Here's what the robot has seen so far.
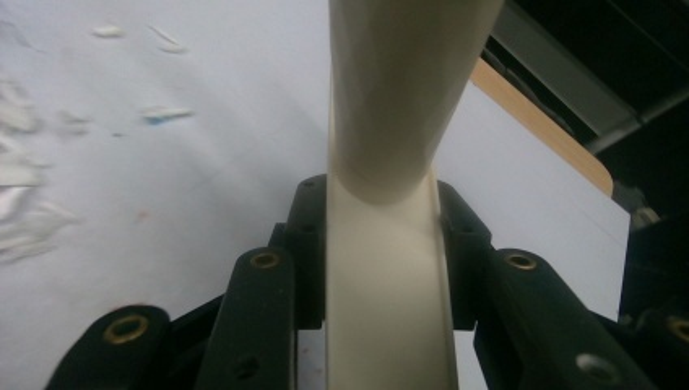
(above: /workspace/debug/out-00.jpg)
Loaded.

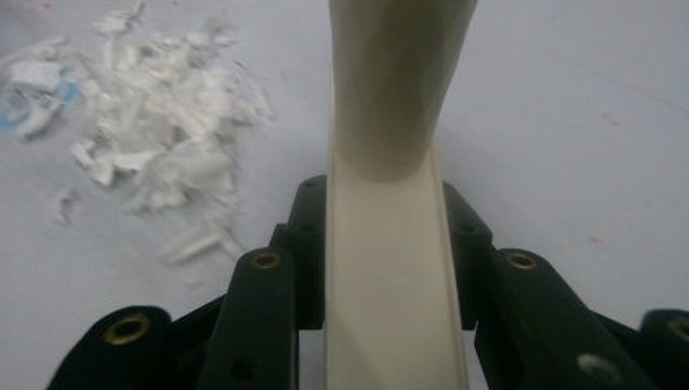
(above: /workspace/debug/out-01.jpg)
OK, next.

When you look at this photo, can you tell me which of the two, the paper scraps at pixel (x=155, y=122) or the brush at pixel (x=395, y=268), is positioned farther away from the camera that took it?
That's the paper scraps.
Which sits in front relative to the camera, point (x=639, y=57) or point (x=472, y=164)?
I'd say point (x=472, y=164).
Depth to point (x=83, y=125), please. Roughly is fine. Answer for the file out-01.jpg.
The camera is 8in from point (x=83, y=125).
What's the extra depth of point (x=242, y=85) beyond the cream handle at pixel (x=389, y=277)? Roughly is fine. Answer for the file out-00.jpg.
Around 6in deeper.
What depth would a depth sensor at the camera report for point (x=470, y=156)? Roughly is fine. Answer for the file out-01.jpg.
About 7in from the camera.
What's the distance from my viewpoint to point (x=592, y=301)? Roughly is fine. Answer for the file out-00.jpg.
The depth is 11in.
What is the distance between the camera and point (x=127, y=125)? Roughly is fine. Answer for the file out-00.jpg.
7in, roughly.
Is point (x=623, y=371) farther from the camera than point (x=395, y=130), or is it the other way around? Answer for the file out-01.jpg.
Point (x=395, y=130) is more distant.
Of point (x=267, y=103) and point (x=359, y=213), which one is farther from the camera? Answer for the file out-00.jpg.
Point (x=267, y=103) is more distant.
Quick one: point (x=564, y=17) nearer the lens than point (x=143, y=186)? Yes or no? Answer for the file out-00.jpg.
no
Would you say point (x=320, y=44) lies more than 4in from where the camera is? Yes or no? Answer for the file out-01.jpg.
yes
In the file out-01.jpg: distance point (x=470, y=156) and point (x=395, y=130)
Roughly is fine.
It's about 5in.
